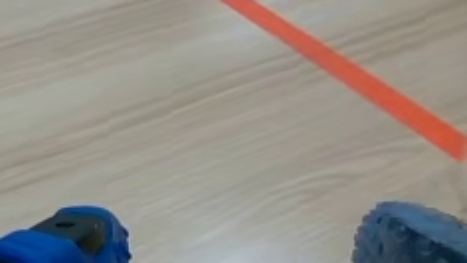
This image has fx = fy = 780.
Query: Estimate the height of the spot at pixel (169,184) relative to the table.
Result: 0 millimeters
